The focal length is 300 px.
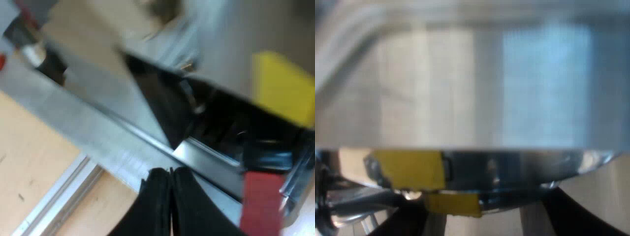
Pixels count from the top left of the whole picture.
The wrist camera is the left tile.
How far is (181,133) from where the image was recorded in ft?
1.028

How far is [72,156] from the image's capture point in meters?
0.389

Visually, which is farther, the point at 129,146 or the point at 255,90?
the point at 129,146

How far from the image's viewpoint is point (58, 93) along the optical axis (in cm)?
37.9

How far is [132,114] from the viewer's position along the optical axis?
31.8 cm

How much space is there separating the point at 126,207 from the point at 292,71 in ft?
0.916

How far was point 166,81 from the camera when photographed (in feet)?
0.785

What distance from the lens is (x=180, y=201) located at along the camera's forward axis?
9.0 cm

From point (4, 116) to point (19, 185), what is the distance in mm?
113

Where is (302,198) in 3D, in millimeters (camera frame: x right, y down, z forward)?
(132, 68, 280)

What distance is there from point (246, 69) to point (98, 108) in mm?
254

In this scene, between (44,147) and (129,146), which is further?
(44,147)

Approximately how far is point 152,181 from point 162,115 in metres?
0.172

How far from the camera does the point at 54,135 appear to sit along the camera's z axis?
40.9 cm

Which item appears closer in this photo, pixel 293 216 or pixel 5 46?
pixel 293 216

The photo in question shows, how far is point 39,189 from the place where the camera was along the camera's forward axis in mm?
378

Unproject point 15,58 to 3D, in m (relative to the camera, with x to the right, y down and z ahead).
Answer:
(-0.204, -0.095, 0.420)
